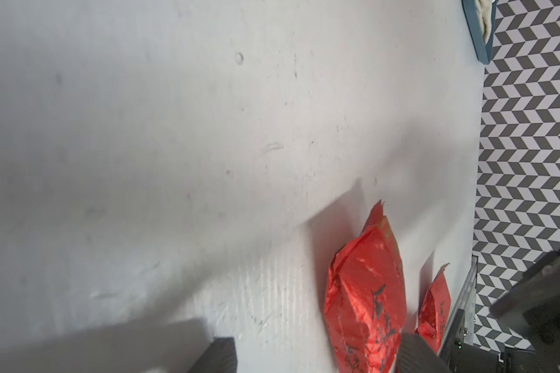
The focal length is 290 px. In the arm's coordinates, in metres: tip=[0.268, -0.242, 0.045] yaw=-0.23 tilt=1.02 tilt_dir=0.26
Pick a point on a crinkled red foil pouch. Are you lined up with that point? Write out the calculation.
Crinkled red foil pouch: pixel (364, 310)
Where the gripper would land if lowered straight down: (245, 317)
Gap right in the picture ≈ 0.046 m
Gap up in the picture ≈ -0.007 m (measured parallel to the ground, though from here the point appears above the landing spot)
Picture right, in the arm's axes = (cos(yaw), sin(yaw)) = (cos(-0.23), sin(-0.23)) = (0.974, -0.228)
Picture up, in the arm's axes = (-sin(yaw), cos(yaw)) = (0.228, 0.974)
Move = gap right · picture right + gap up · picture up = 0.046 · (0.974, -0.228) + (-0.007) · (0.228, 0.974) = (0.043, -0.017) m
New position = tip + move = (0.268, -0.242) + (0.043, -0.017) = (0.311, -0.259) m
Length of the move = √(0.043² + (-0.017)²) = 0.046 m
Lined up (within 0.02 m)? 0.046 ≥ 0.02, so no
